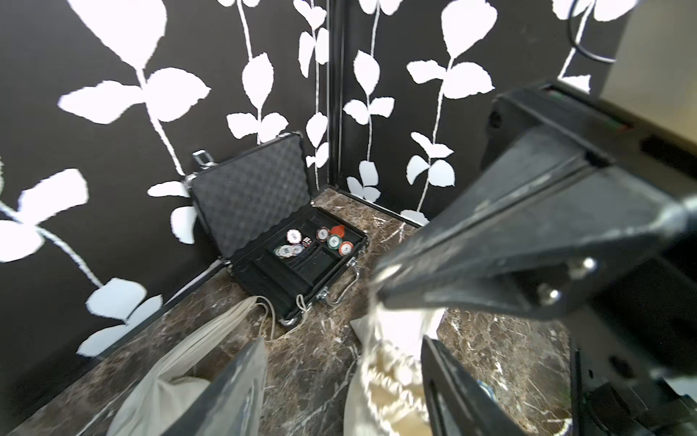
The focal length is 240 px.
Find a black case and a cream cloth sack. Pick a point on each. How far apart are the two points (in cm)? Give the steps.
Black case: pixel (250, 193), depth: about 57.5 cm
Cream cloth sack: pixel (165, 392), depth: about 30.1 cm
Difference across the image: about 25.0 cm
Depth difference = 57.5 - 30.1 = 27.4 cm
Distance = sqrt(difference across the image^2 + depth difference^2) = sqrt(25.0^2 + 27.4^2) = 37.1 cm
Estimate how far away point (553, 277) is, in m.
0.087
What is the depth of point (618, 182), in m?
0.066
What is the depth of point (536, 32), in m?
0.462
